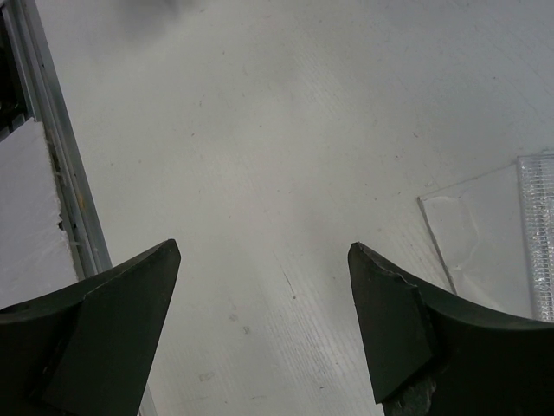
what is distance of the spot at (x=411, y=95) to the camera approx. 26 centimetres
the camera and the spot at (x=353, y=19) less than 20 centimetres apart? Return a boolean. false
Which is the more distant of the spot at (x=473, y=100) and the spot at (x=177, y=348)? the spot at (x=177, y=348)
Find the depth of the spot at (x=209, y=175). approx. 32 centimetres
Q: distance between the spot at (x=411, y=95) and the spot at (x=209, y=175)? approx. 18 centimetres
